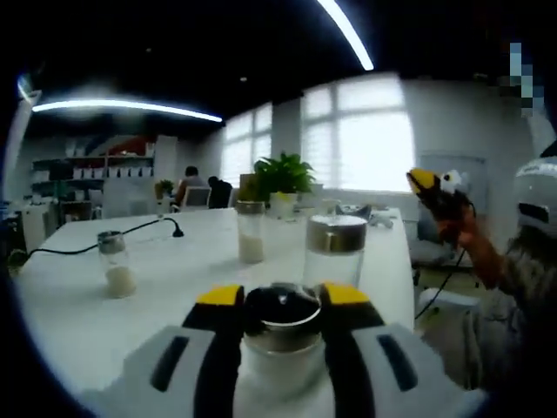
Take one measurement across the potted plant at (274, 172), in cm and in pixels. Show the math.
Physical size: about 31.1 cm
Endpoints: (260, 159), (297, 194)
Apparent size = sqrt((297 - 260)^2 + (194 - 159)^2) = 51 px
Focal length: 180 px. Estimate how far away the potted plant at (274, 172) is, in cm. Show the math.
Depth = focal length * physical size / apparent size = 180 * 31.1 / 51 = 109.8 cm
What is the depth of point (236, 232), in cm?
60.1
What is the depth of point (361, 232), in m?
0.139
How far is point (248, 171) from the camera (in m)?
3.692
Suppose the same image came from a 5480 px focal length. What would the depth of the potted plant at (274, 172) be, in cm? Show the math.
Depth = focal length * physical size / apparent size = 5480 * 31.1 / 51 = 3341.7 cm
